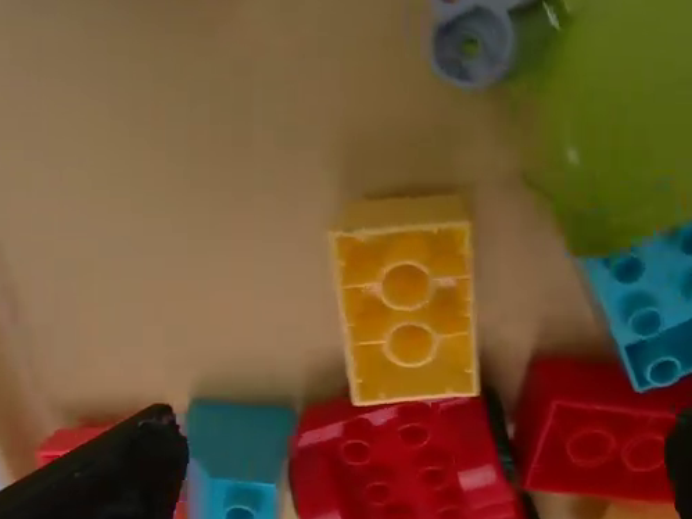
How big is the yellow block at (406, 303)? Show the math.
True size ≈ 5.1 cm
Opposite edges: (399, 199), (414, 400)
Apparent size = √((414 - 399)² + (400 - 199)²) = 202 px
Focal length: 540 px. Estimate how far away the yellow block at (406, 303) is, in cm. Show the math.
Distance = focal length · true size / apparent size = 540 · 5.1 / 202 = 13.6 cm
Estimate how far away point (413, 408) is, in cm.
14.6
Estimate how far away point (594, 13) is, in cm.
8.1
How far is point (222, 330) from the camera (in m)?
0.157
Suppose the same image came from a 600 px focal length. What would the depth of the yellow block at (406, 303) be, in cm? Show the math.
Distance = focal length · true size / apparent size = 600 · 5.1 / 202 = 15.1 cm
